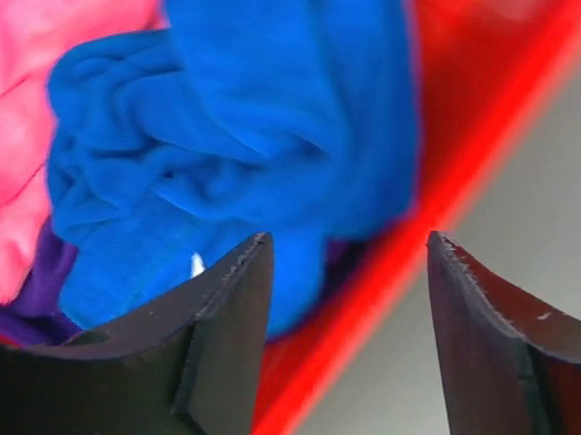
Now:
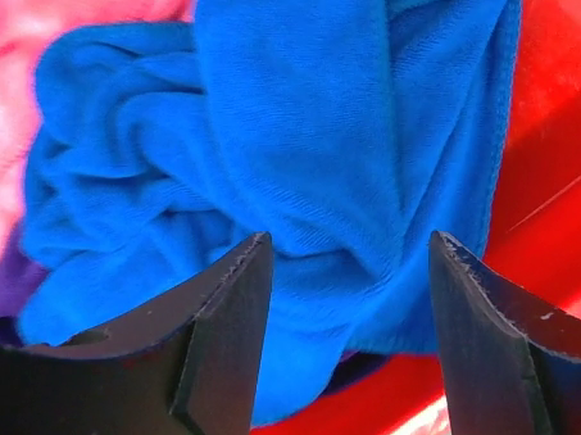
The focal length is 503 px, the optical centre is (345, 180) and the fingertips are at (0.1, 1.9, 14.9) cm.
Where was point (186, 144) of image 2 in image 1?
[173, 109]
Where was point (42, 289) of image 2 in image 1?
[75, 267]
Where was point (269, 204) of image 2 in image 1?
[246, 130]
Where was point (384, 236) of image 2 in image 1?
[340, 131]
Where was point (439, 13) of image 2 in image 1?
out of view
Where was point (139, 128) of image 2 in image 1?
[135, 107]
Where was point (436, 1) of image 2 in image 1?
out of view
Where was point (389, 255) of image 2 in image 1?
[344, 142]
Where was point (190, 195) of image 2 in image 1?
[183, 154]
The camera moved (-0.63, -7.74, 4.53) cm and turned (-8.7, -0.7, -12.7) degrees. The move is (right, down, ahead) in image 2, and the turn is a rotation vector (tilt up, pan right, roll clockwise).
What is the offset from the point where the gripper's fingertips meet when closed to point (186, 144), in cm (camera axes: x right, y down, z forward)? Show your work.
Same point in image 1: (173, 109)
Lens distortion: small
Without the rotation = (173, 109) rotated by (8.7, 0.7, 12.7) degrees = (202, -8)
Shift in y = -8 - 144 = -152 px
Pixels from centre = -8 - 180 = -188 px
Depth = (focal length * move down - pixels from centre * move ahead) / shift = (503 * (-7.74) - (-188) * 4.53) / (-152) = (-3893.22 - (-851.64)) / (-152) = -3041.58 / (-152) = 20.0 cm
Right of the camera = (x - centre x) * depth / focal length = (186 - 345) * 20.0 / 503 = -6.3 cm
Down from the camera = (y - centre y) * depth / focal length = (144 - 180) * 20.0 / 503 = -1.4 cm
Offset = (right, down, depth) - fingertips = (-6.3, -1.4, 20.0) - (0.1, 1.9, 14.9) = (-6.4, -3.3, 5.1) cm
If I closed now, would that point be between the fingertips? no
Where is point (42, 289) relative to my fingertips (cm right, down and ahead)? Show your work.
Same point in image 1: (75, 267)
Lens distortion: small
Without the rotation = (75, 267) rotated by (8.7, 0.7, 12.7) degrees = (80, 130)
Shift in y = 130 - 289 = -159 px
Pixels from centre = 130 - 180 = -50 px
Depth = (focal length * move down - pixels from centre * move ahead) / shift = (503 * (-7.74) - (-50) * 4.53) / (-159) = (-3893.22 - (-226.5)) / (-159) = -3666.72 / (-159) = 23.1 cm
Right of the camera = (x - centre x) * depth / focal length = (42 - 345) * 23.1 / 503 = -13.9 cm
Down from the camera = (y - centre y) * depth / focal length = (289 - 180) * 23.1 / 503 = 5.0 cm
Offset = (right, down, depth) - fingertips = (-13.9, 5.0, 23.1) - (0.1, 1.9, 14.9) = (-14.0, 3.1, 8.2) cm
If I closed now, would that point be between the fingertips? no
